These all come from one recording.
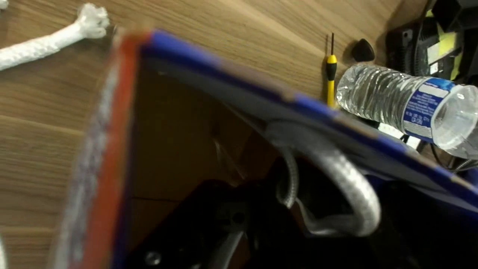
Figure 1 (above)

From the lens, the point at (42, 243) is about 272 millimetres away.
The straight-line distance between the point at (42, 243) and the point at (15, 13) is 211 millimetres.
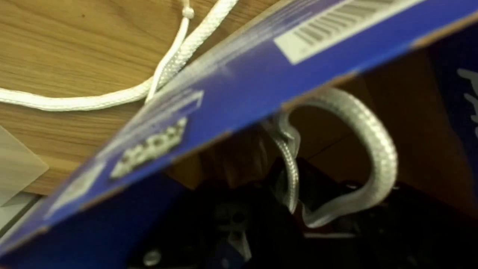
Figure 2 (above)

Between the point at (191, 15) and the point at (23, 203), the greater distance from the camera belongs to the point at (23, 203).
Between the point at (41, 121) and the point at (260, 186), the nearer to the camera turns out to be the point at (260, 186).
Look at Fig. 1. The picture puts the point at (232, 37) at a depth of 274 millimetres.
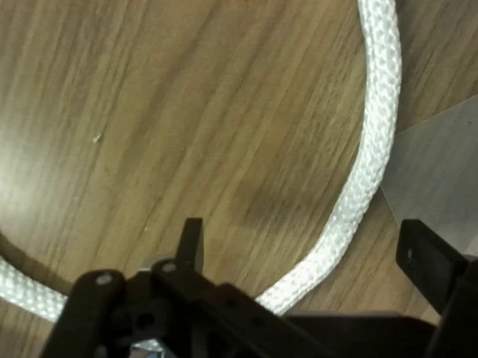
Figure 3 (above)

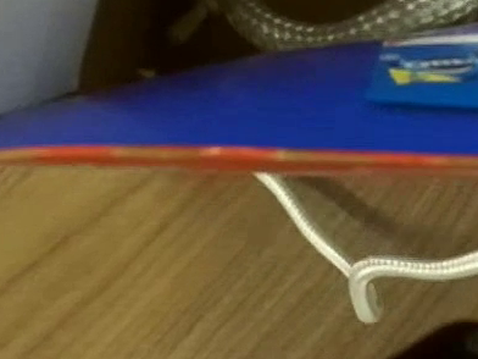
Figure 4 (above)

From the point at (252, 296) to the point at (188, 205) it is 46 millimetres.
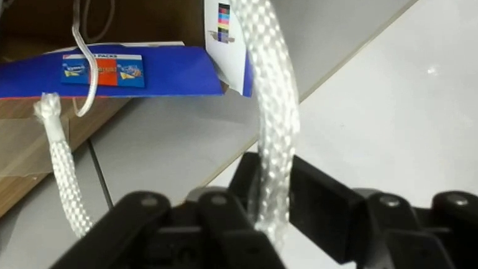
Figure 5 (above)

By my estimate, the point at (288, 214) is 165 millimetres from the camera.
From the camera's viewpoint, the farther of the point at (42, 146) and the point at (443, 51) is the point at (42, 146).
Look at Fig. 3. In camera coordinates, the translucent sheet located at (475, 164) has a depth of 174 millimetres.
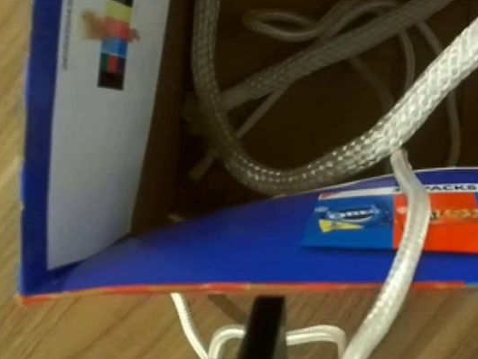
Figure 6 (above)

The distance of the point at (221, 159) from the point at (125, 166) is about 157 millimetres.
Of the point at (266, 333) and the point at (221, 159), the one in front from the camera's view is the point at (266, 333).
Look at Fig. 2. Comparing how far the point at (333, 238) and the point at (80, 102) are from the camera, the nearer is the point at (333, 238).
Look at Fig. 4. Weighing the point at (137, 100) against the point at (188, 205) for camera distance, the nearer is the point at (137, 100).
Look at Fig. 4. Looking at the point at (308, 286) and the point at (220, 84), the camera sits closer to the point at (220, 84).
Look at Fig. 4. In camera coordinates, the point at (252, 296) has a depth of 385 millimetres.
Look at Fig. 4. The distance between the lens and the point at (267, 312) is 386 millimetres.
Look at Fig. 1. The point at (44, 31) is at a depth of 212 millimetres.
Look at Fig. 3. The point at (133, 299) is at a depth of 109 millimetres.
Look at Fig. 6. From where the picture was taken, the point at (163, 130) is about 289 millimetres away.
